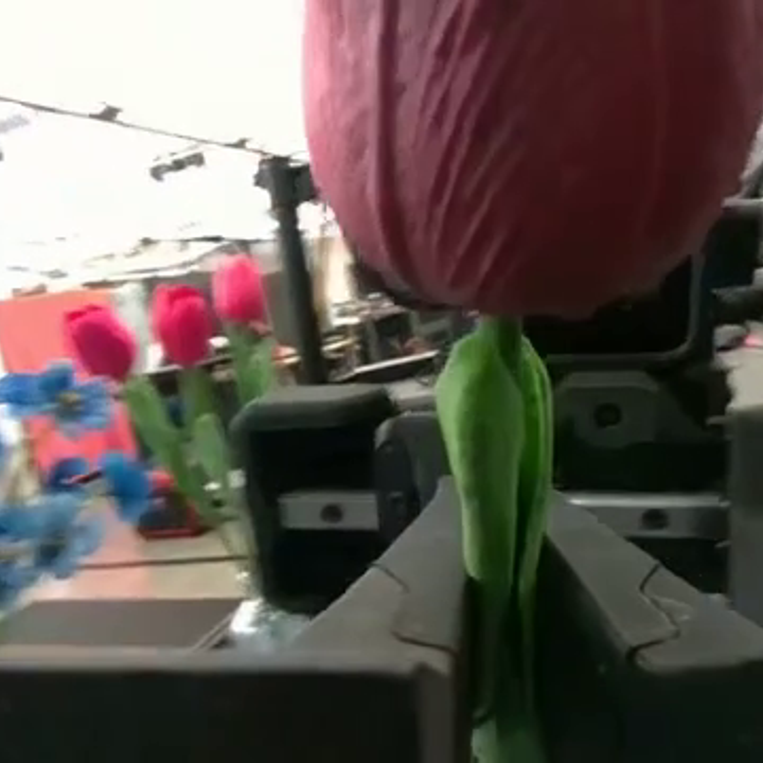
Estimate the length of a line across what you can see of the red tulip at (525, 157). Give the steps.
Physical span ≈ 4.4 cm
Edge pixels: (312, 157), (744, 157)
Span in the image = 744 - 312 = 432 px
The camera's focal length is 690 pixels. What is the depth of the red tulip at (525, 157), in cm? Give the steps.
Distance from the camera = focal length * physical span / span in the image = 690 * 4.4 / 432 = 7.0 cm
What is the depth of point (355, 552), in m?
0.181
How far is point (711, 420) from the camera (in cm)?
16.5
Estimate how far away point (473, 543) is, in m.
0.077
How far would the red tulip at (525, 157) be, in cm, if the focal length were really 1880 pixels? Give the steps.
Distance from the camera = focal length * physical span / span in the image = 1880 * 4.4 / 432 = 19.1 cm
